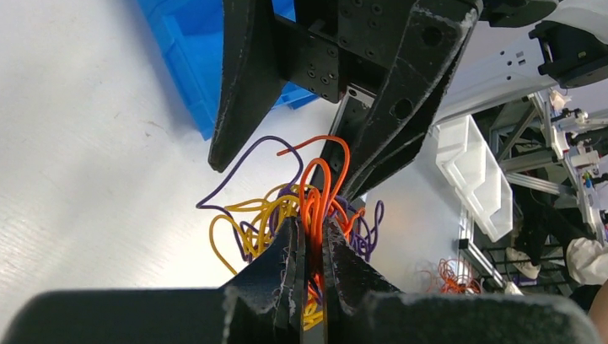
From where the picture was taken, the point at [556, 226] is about 283.5 cm away.
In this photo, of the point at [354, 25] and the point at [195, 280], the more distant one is the point at [195, 280].
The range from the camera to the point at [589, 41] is 38.5 cm.
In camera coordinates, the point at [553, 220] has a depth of 285.4 cm.
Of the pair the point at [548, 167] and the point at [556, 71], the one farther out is the point at [548, 167].
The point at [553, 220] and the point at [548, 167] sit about 43.5 cm from each other.
